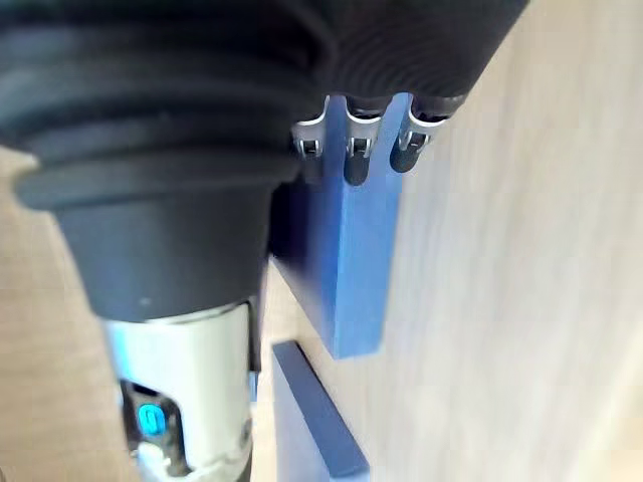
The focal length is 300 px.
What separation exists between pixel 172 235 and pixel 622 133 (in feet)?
0.454

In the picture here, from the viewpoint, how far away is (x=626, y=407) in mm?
107

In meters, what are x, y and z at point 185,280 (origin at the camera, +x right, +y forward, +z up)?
(-0.029, 0.070, -0.006)

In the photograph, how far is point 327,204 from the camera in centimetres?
19.9

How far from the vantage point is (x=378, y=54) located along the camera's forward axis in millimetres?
61

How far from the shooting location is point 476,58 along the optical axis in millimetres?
67

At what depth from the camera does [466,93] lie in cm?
8.1

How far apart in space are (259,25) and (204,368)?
7.3 cm

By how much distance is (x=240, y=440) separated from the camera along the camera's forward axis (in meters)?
0.089

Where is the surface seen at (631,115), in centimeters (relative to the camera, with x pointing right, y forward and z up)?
(10.2, 9.4, 4.4)

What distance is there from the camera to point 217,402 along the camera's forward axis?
0.080m

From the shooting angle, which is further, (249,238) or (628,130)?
(628,130)

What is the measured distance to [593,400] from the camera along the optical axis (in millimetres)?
117

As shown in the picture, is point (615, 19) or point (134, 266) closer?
point (134, 266)

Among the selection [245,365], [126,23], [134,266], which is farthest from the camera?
[245,365]

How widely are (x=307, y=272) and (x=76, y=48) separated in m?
0.213

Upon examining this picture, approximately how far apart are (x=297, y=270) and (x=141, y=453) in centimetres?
19.1

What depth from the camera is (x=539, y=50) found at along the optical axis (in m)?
0.113

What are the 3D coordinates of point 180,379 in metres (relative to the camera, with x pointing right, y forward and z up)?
(-0.033, 0.075, -0.031)

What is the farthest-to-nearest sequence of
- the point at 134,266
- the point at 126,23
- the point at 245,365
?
the point at 245,365, the point at 134,266, the point at 126,23

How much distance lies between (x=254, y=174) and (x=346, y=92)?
33 millimetres

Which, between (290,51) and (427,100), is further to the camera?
(427,100)
